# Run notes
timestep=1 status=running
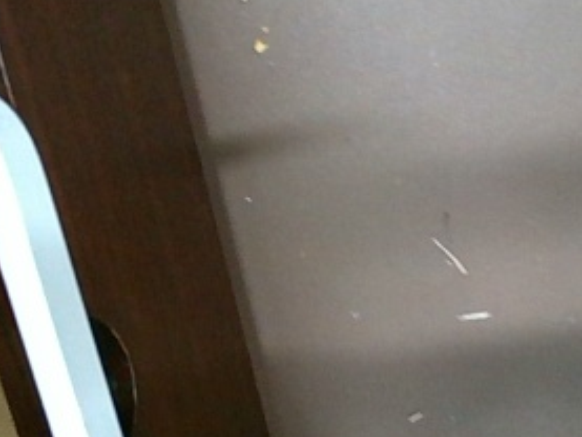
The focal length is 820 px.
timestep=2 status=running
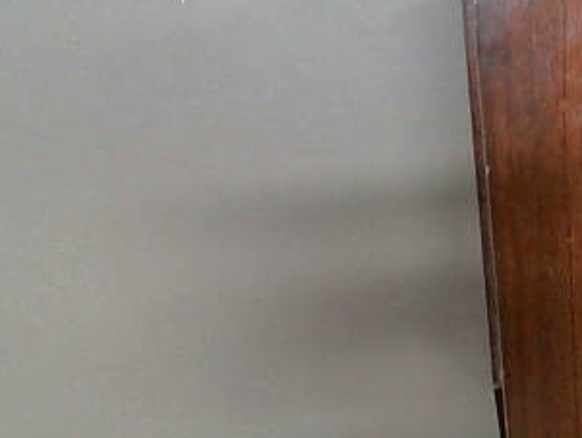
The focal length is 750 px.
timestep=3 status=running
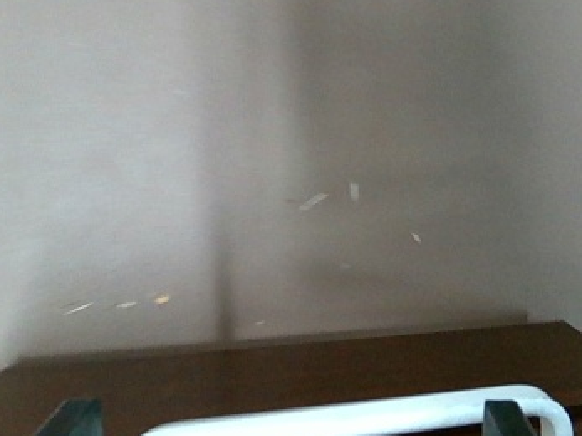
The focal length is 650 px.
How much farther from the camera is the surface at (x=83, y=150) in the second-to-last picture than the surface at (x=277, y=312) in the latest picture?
21.9 centimeters

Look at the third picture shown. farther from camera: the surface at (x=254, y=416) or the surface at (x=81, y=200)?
the surface at (x=81, y=200)

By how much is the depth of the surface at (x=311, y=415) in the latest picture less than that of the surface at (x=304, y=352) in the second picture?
37.8 centimeters

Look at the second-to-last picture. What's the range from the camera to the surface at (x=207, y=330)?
62.6 centimeters

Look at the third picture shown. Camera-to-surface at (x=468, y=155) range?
38.1 centimeters

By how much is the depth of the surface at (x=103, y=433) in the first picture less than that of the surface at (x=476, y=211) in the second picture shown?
39.6 centimeters

